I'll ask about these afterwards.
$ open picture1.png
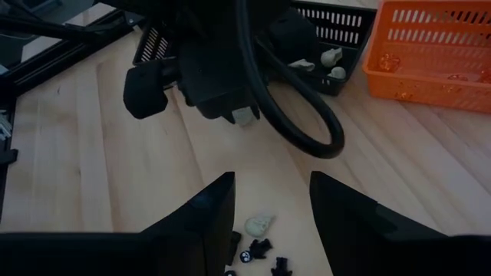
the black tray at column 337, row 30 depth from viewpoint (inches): 13.3
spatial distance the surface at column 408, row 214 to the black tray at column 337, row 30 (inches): 9.6
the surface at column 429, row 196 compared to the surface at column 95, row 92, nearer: surface at column 429, row 196
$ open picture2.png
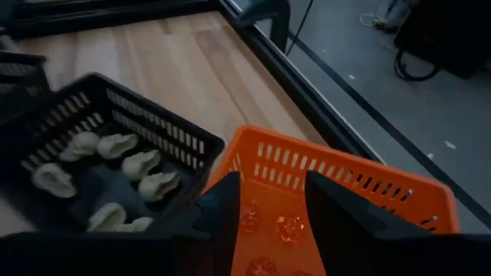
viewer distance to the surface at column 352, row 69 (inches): 73.3
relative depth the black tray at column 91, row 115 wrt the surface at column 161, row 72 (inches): -3.5
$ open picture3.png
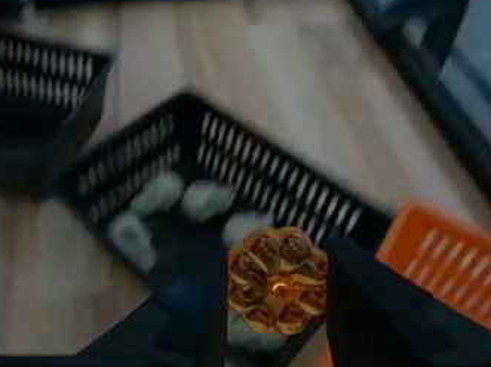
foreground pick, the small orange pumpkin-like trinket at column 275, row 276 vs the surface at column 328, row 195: small orange pumpkin-like trinket at column 275, row 276
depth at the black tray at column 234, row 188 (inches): 12.4
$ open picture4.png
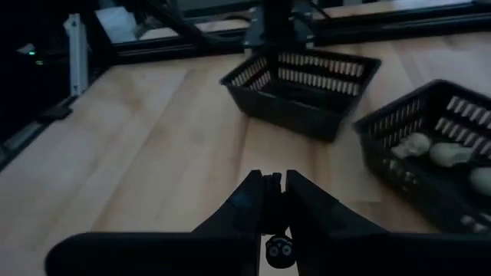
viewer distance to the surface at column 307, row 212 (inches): 2.8
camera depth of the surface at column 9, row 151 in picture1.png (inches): 17.5
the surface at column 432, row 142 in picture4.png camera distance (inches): 9.5
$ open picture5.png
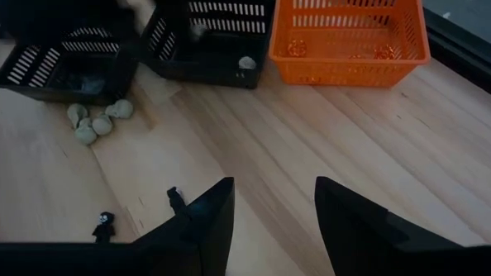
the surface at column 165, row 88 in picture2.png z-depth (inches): 12.0
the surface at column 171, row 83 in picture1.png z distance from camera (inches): 9.6
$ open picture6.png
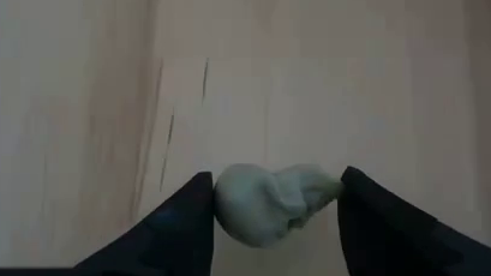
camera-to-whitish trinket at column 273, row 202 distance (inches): 3.8
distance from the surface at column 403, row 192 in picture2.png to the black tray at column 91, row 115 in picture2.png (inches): 10.9
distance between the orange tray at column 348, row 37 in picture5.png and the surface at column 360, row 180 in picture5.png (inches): 7.5
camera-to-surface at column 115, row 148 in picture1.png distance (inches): 15.3
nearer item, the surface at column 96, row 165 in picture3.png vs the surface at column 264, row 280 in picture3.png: surface at column 264, row 280 in picture3.png
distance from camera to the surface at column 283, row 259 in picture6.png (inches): 4.9
